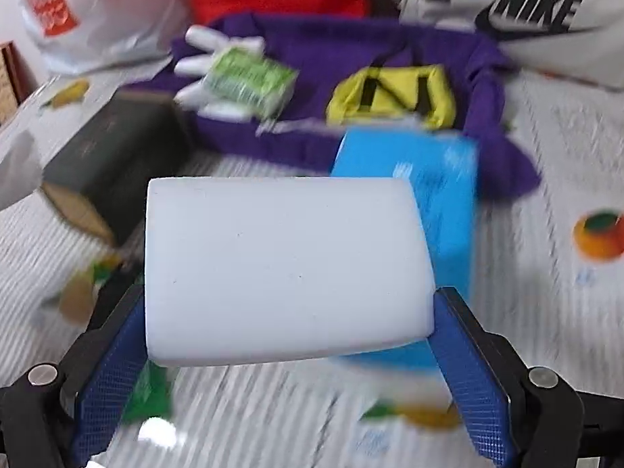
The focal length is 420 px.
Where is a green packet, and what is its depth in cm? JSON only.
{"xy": [256, 82], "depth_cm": 37.2}
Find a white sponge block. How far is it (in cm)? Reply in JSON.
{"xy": [256, 269], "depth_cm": 10.4}
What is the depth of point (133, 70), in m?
0.52
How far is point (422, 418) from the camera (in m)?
0.18
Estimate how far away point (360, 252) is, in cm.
11.1
